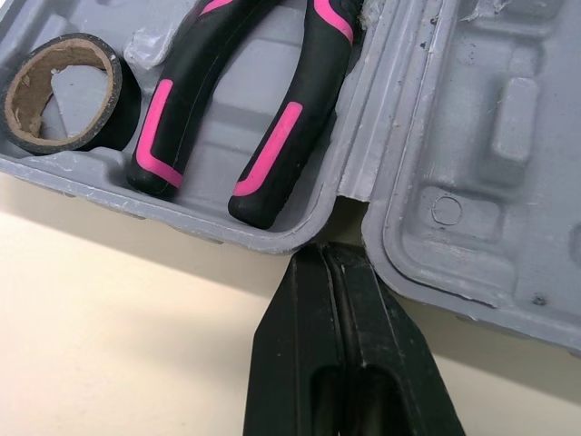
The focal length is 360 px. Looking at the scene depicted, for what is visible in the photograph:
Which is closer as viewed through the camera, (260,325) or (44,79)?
(260,325)

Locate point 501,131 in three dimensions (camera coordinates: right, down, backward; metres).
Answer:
(0.054, -0.023, -0.092)

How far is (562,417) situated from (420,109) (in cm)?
7.9

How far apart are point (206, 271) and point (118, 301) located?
2.7cm

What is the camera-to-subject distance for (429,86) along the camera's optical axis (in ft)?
0.28

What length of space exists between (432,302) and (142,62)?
103mm

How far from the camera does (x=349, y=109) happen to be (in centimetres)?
9.0

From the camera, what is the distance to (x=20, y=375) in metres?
0.10

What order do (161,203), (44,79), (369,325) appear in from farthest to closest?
(44,79), (161,203), (369,325)

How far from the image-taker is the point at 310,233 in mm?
80

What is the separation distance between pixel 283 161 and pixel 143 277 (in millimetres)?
55

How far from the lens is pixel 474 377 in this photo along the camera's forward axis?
0.09 metres

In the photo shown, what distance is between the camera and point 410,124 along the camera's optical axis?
84 millimetres

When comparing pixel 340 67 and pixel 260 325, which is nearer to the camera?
pixel 260 325

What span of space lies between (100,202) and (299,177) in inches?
2.01

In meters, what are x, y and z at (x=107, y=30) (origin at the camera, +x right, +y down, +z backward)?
(-0.063, -0.064, -0.119)

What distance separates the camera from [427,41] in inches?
3.54

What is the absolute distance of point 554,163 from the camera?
92mm

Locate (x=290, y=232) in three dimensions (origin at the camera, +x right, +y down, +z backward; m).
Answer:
(-0.001, 0.003, -0.081)

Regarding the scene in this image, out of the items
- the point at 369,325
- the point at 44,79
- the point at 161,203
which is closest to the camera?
the point at 369,325

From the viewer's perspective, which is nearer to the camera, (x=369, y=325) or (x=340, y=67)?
(x=369, y=325)

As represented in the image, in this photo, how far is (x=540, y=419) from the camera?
83 mm
